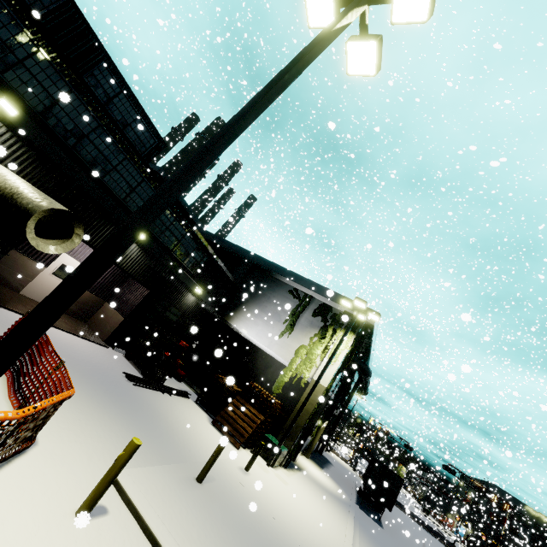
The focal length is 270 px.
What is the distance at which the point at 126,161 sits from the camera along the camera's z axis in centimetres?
1180

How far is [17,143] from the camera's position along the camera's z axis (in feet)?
29.0

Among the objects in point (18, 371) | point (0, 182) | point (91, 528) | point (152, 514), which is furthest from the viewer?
point (0, 182)

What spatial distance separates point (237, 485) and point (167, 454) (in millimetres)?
2792

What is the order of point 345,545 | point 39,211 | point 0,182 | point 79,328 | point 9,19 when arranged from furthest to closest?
1. point 79,328
2. point 345,545
3. point 9,19
4. point 0,182
5. point 39,211

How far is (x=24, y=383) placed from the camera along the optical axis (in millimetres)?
5969

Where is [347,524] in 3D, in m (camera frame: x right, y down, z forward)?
(3.73, 12.64, 13.78)

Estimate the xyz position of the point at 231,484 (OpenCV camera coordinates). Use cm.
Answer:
(-140, 697, 905)

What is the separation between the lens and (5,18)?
25.5ft

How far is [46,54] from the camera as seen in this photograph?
8.59 metres

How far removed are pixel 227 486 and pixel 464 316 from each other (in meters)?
8.62

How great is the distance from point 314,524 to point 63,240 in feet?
43.9

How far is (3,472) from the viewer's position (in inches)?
171

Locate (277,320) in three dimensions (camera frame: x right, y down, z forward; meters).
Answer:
(0.28, 3.44, 20.22)

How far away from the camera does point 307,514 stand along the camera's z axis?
1124 centimetres

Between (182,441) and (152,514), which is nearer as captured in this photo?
(152,514)

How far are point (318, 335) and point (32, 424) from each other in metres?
16.0

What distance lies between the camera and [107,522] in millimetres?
4785

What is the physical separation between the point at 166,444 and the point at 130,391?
3078mm

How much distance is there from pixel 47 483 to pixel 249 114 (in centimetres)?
688

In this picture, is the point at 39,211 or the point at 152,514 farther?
the point at 39,211

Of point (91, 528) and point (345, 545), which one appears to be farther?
point (345, 545)

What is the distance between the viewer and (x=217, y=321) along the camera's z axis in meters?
26.1
